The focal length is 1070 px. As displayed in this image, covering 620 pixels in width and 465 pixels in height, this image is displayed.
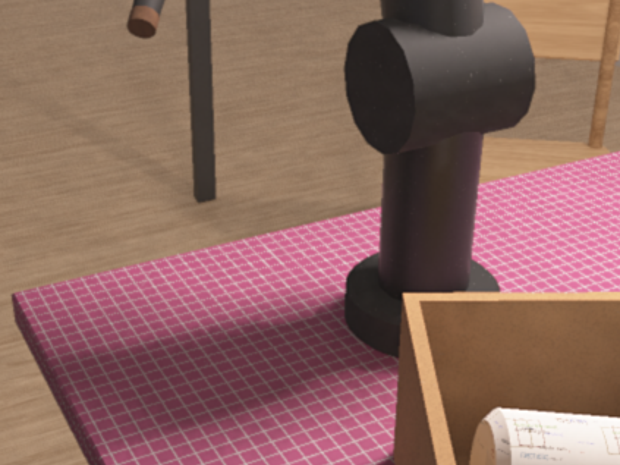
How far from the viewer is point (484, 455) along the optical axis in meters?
0.545

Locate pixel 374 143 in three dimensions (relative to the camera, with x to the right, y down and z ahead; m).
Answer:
(0.044, -0.061, 0.733)

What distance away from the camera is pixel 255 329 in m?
0.814

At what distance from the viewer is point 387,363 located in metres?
0.777

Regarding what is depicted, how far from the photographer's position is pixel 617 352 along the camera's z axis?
2.128 feet

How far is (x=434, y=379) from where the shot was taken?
1.832 feet

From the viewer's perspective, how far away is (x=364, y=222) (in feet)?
3.184

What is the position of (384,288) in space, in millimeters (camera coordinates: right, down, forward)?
(56, 42, 796)

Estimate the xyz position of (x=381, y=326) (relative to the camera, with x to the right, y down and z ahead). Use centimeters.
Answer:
(5.2, 6.8, 77.3)

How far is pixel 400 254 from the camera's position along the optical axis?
0.769m

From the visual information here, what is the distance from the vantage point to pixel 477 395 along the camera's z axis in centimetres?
66.1

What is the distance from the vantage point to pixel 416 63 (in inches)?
26.61
